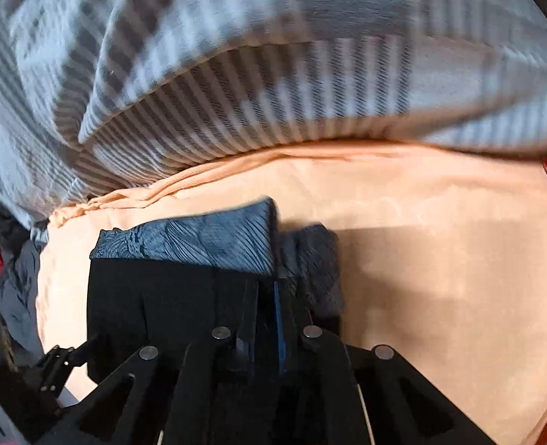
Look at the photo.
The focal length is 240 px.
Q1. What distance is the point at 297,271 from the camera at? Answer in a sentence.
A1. Its depth is about 12.2 cm.

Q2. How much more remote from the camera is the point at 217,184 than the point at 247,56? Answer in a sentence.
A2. It's 11.8 cm farther away.

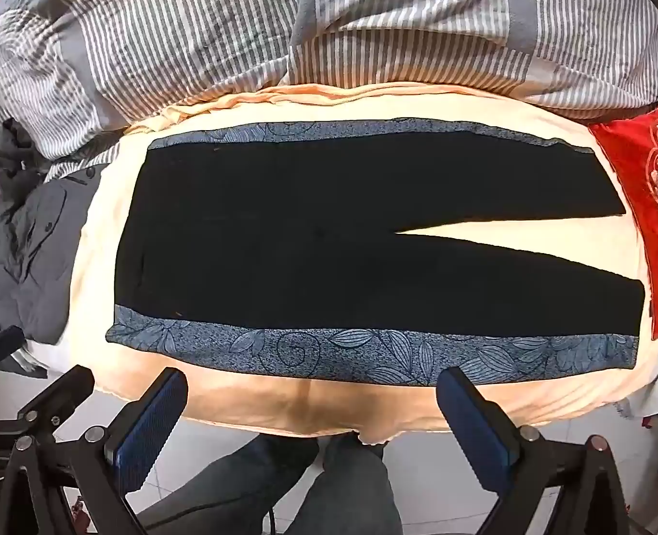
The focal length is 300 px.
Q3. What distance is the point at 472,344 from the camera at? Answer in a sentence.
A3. Its depth is about 25.0 cm.

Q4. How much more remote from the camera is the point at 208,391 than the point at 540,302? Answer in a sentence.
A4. It's 5.0 cm farther away.

